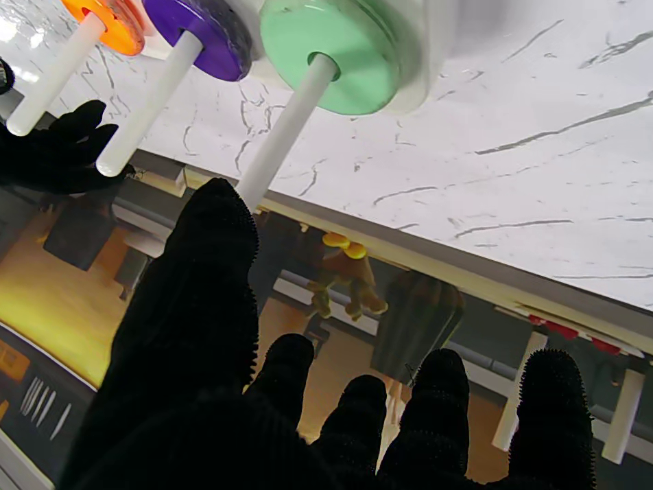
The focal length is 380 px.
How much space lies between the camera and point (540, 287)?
58.1 cm

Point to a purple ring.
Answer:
(206, 29)

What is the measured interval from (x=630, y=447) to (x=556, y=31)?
59.7cm

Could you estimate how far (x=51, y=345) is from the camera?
885mm

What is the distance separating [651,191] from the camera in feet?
0.634

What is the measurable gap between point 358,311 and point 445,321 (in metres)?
0.151

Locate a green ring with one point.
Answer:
[330, 50]

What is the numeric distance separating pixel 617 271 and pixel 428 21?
0.258 m

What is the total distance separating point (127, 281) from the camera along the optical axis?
34.37 inches

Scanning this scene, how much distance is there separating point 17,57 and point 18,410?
0.780 meters

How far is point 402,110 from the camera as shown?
17.4 centimetres

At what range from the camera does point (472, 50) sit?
0.558ft

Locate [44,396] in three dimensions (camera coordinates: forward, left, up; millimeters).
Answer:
(849, 648, -348)

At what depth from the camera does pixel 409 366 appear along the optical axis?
0.619 meters

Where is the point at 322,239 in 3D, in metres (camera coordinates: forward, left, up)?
(0.736, 0.007, 0.011)

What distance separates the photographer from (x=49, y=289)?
93.3 cm

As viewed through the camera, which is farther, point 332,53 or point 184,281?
point 332,53

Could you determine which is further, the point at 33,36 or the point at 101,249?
the point at 101,249
